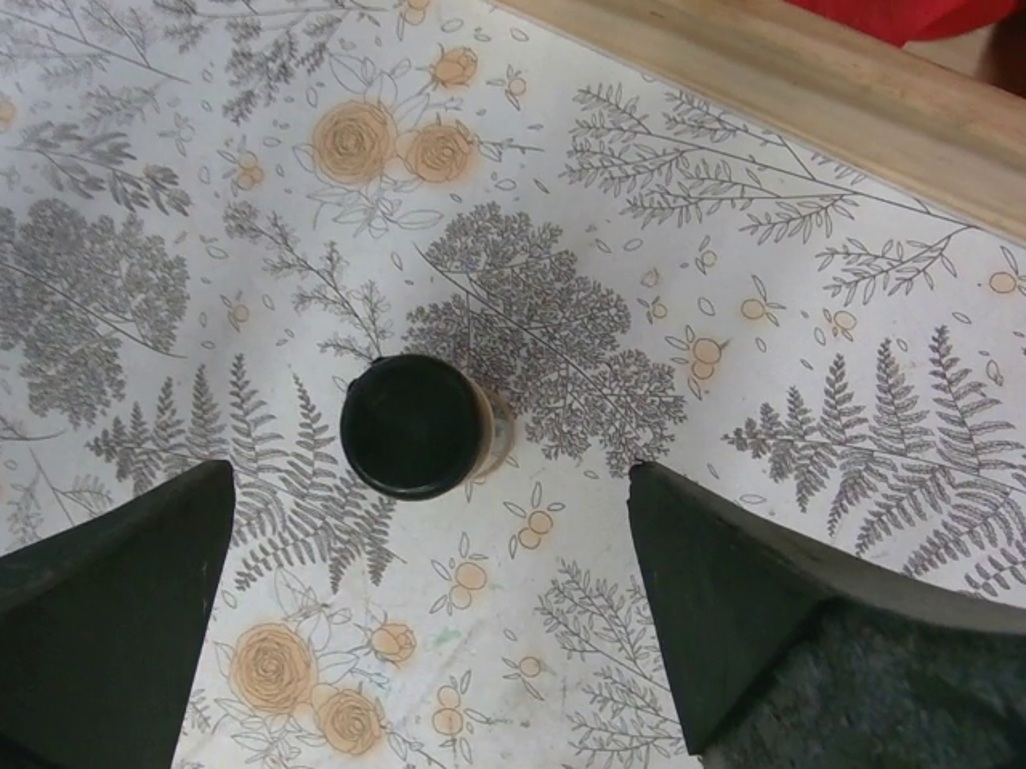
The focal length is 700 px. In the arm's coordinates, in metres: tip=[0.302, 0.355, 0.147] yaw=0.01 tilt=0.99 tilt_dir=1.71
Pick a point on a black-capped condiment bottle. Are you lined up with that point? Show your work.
Black-capped condiment bottle: pixel (428, 428)
Spot straight below the gripper: (459, 470)
Offset right in the image: about -0.008 m
Offset up in the image: about 0.012 m
Image right, in the arm's axes = (cos(yaw), sin(yaw)) = (cos(0.01), sin(0.01)) = (1.000, 0.010)
Image up, in the arm's axes = (-sin(yaw), cos(yaw)) = (-0.010, 1.000)
Move = offset right * image right + offset up * image up = -0.008 * (1.000, 0.010) + 0.012 * (-0.010, 1.000) = (-0.008, 0.012) m
Goal = tip + move = (0.302, 0.355) + (-0.008, 0.012) = (0.294, 0.367) m
Length of the move = sqrt((-0.008)^2 + 0.012^2) = 0.014 m
Lined up (within 0.02 m)? 0.014 < 0.02, so yes
